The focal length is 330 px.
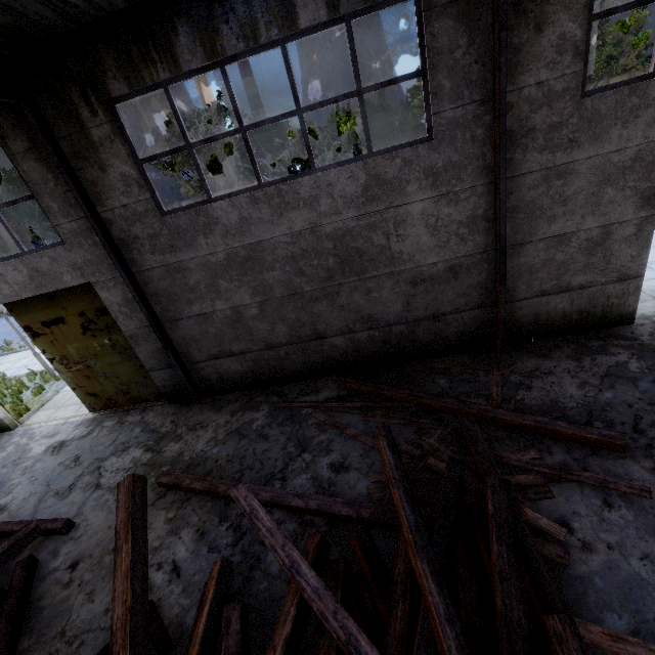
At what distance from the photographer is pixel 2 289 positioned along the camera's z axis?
7930 millimetres

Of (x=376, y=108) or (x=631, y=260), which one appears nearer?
(x=631, y=260)

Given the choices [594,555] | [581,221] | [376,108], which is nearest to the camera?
[594,555]

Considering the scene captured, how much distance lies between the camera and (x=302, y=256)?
7.12 metres

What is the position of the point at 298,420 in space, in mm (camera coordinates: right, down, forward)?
(-675, 2144, 7582)

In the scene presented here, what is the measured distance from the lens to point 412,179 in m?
6.26

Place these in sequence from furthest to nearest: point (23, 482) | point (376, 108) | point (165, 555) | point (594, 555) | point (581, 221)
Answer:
point (376, 108) → point (23, 482) → point (581, 221) → point (165, 555) → point (594, 555)

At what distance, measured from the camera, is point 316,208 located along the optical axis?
6.61 meters

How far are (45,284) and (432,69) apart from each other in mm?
9357

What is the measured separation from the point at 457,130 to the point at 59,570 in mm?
10556

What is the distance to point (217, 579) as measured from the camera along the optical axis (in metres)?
4.55

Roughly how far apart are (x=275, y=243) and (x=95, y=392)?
292 inches

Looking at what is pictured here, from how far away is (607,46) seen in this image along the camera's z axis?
31.5m

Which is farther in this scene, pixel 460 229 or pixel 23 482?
pixel 23 482

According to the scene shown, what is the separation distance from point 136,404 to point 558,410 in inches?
424

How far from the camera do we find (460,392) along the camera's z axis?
23.1 ft

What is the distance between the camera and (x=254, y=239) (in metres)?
7.00

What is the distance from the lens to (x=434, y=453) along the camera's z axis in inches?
233

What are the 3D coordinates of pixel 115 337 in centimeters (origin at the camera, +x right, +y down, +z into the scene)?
(-565, 26, 872)

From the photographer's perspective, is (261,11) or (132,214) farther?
(132,214)

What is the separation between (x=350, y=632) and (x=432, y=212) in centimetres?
650

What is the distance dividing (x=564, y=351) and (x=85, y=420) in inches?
516

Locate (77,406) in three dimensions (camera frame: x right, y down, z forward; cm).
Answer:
(-839, 266, 1098)
